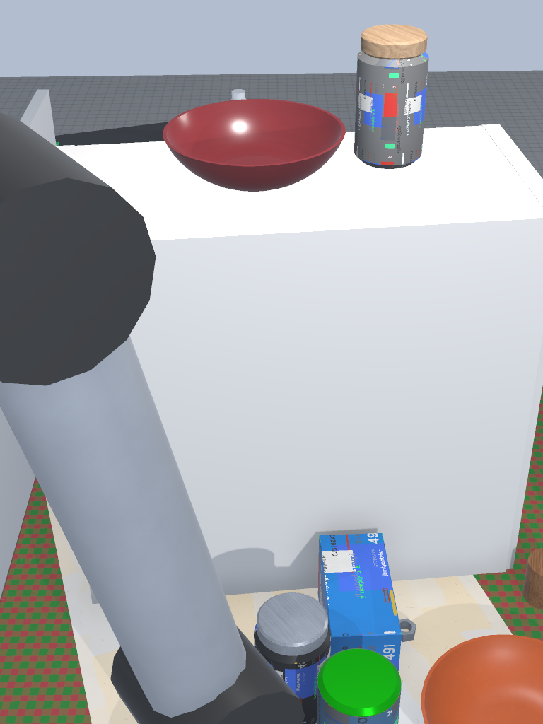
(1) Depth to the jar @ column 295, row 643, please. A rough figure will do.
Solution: 856 millimetres or so.
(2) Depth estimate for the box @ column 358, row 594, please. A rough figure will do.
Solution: Roughly 943 millimetres.
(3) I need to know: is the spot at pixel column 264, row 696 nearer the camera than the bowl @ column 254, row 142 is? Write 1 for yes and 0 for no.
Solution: 1
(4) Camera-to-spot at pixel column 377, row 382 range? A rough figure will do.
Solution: Maybe 926 millimetres.
